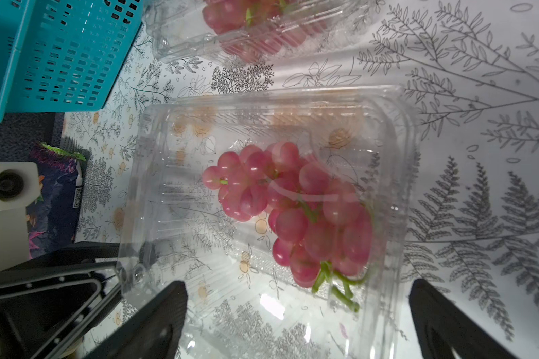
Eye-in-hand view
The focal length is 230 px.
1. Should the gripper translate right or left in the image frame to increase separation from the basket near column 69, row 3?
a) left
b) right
b) right
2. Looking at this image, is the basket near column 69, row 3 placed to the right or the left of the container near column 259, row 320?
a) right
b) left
b) left
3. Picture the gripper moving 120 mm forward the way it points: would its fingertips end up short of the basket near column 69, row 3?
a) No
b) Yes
b) Yes
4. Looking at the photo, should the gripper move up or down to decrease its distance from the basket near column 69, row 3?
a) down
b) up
b) up
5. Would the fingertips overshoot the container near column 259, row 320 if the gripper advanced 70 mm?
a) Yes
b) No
a) Yes
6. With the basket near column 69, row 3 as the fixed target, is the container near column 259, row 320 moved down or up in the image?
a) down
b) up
b) up
